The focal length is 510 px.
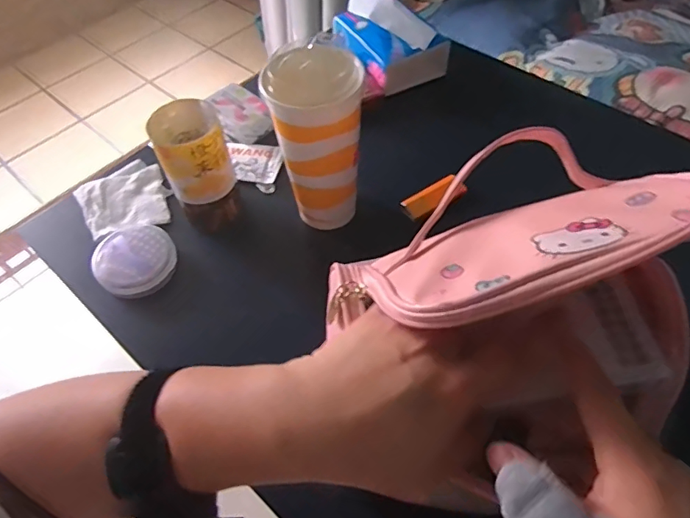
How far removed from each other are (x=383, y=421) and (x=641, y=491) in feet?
0.374

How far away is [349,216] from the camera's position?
21.35 inches

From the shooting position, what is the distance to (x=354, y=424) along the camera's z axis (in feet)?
0.813

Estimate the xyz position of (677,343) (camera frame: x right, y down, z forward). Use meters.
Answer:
(0.191, 0.048, 0.291)

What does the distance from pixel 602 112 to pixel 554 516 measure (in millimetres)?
646

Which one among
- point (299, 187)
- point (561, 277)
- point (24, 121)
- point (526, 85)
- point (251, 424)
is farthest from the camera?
point (24, 121)

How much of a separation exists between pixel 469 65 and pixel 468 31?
667mm

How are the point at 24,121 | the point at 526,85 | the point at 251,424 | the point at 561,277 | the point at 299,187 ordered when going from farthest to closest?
the point at 24,121 > the point at 526,85 > the point at 299,187 > the point at 251,424 > the point at 561,277

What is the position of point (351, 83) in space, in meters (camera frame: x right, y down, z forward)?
(0.006, -0.143, 0.413)

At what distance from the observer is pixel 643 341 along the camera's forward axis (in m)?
0.293

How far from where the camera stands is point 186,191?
49.4 centimetres

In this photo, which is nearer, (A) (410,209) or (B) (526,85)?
(A) (410,209)

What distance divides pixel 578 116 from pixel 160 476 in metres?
0.691

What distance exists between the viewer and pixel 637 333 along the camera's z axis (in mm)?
296

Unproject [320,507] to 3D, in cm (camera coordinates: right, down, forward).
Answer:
(-2.9, 28.8, 58.9)

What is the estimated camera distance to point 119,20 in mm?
1992

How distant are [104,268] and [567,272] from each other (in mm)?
438

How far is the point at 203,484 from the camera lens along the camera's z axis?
0.895ft

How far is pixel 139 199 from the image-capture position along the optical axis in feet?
1.882

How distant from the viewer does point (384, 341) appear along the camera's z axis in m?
0.269

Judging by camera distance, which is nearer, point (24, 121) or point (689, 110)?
point (689, 110)

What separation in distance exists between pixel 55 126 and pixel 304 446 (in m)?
1.889

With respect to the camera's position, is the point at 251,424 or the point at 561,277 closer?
the point at 561,277
